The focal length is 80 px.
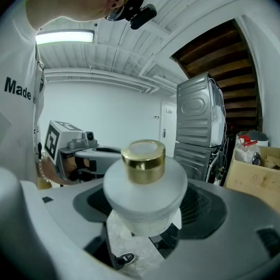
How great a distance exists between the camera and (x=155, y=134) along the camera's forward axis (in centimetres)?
269.4

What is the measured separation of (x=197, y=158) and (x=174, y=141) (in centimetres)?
237.2

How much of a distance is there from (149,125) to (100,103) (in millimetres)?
1514

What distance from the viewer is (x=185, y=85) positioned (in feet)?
2.852

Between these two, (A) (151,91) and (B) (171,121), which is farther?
(B) (171,121)

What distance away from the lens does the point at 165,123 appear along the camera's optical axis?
279.2 centimetres

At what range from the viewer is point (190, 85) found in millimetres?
799

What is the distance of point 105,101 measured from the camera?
1978 mm

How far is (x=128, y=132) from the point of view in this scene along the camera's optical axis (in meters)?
2.329

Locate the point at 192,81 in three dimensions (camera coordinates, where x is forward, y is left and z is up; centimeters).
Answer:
(77.6, -63.1, 72.7)

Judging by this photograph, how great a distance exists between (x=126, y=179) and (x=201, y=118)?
996 mm

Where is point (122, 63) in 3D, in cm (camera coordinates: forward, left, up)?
(152.3, 45.6, 178.4)

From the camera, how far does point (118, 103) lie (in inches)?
83.44

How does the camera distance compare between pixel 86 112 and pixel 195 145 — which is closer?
pixel 195 145

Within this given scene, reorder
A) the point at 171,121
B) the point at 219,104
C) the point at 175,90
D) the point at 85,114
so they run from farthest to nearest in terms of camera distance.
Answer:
1. the point at 171,121
2. the point at 175,90
3. the point at 85,114
4. the point at 219,104

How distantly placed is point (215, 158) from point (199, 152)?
0.188 metres

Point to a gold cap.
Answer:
(143, 159)

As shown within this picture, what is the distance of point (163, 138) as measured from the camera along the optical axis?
2.845 metres
